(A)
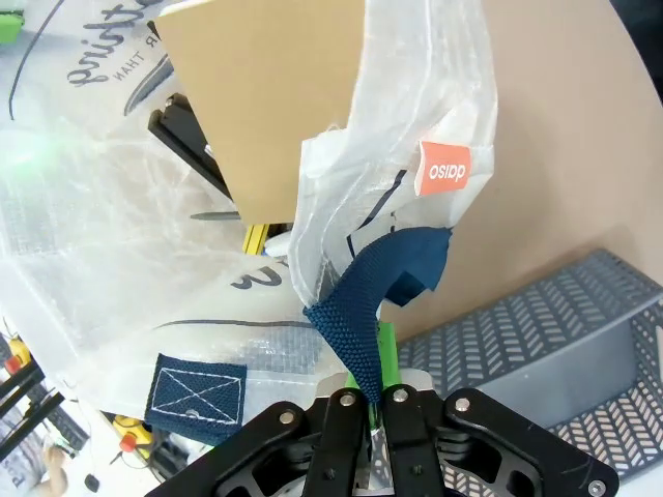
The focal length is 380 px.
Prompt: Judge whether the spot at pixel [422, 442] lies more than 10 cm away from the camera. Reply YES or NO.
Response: NO

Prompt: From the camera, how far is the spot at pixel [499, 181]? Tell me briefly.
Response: 32.1 cm from the camera.

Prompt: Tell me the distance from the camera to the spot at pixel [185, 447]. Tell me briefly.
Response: Estimated at 76.6 cm.

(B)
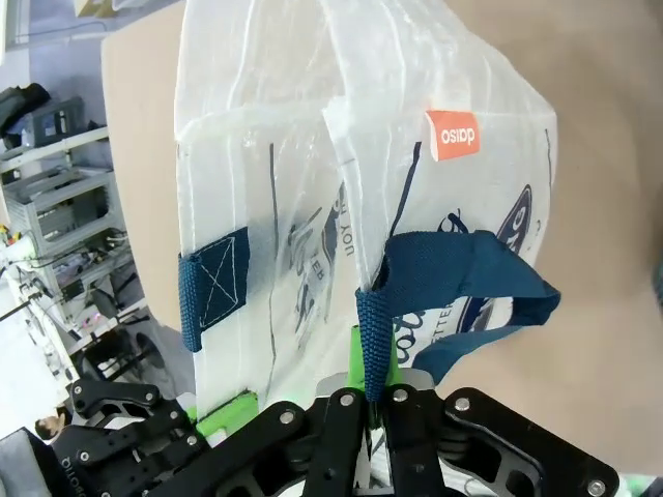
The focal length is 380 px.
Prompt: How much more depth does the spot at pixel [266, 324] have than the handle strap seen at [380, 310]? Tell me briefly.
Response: by 6.0 cm

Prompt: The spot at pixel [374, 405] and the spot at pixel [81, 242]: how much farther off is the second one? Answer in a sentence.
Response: The spot at pixel [81, 242] is farther by 181.2 cm.

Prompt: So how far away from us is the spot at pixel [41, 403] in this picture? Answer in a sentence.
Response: That's 239.2 cm.

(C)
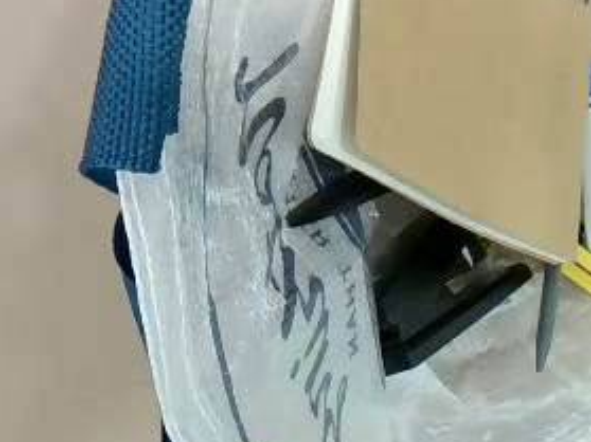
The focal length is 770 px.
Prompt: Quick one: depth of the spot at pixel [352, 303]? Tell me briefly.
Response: 22.9 cm from the camera.

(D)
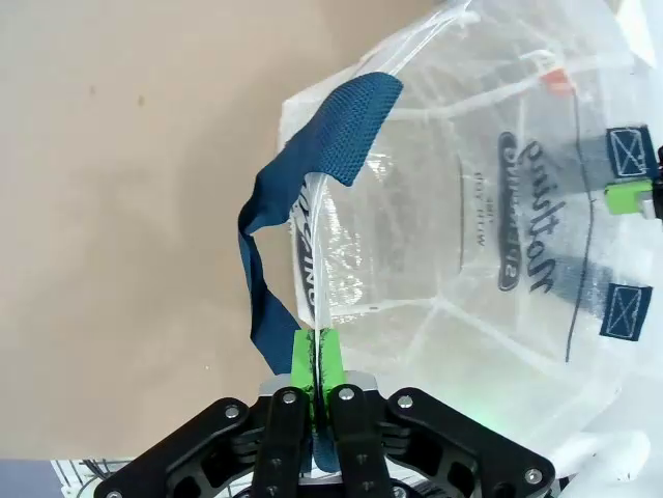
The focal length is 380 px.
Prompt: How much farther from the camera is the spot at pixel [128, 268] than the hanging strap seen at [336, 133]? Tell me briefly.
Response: Something like 23.2 cm.

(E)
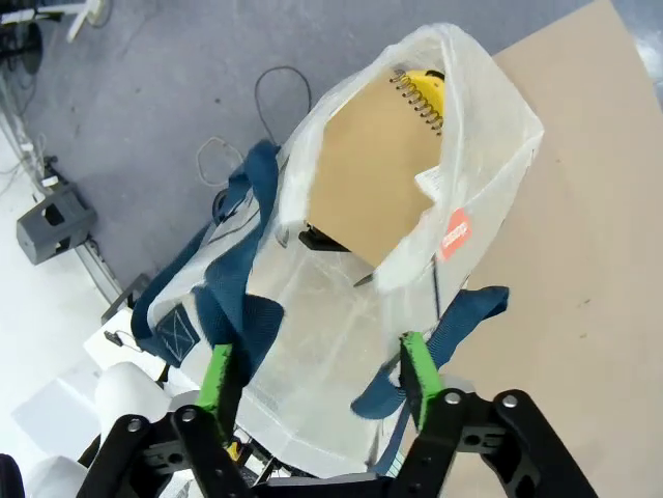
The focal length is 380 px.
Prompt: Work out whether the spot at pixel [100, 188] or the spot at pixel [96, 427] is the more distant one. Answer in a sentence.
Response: The spot at pixel [100, 188] is the farther one.

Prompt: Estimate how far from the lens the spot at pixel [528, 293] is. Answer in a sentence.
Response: It's 42.9 cm away.

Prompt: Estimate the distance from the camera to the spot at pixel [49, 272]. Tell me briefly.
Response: 206.6 cm.

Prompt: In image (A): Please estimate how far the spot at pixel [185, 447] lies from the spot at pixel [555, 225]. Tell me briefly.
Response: About 86.4 cm, straight-line.

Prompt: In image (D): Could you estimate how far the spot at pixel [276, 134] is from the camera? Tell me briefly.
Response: 39.2 cm, roughly.

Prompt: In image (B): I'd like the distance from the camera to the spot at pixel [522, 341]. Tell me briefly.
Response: 37.9 cm, roughly.

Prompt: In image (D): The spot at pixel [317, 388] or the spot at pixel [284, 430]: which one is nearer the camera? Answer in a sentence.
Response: The spot at pixel [284, 430] is closer to the camera.

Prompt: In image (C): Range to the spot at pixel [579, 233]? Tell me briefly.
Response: 37.6 cm, roughly.

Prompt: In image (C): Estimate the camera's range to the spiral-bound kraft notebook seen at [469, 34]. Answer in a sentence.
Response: I'd say 25.6 cm.

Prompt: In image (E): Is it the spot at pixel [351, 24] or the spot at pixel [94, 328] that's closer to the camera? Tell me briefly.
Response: The spot at pixel [351, 24], I think.

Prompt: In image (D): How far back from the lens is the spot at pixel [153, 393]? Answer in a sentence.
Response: Its depth is about 37.3 cm.

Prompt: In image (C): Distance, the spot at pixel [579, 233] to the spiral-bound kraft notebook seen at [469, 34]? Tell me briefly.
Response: Estimated: 16.3 cm.

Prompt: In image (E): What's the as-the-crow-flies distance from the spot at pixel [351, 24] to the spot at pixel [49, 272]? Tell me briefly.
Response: Best guess: 239.6 cm.

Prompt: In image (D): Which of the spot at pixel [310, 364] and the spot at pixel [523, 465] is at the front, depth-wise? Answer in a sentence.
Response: The spot at pixel [523, 465] is closer to the camera.

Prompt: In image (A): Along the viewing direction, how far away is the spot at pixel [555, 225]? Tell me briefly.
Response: 32.0 cm.

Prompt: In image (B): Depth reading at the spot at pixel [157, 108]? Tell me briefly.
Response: About 51.6 cm from the camera.

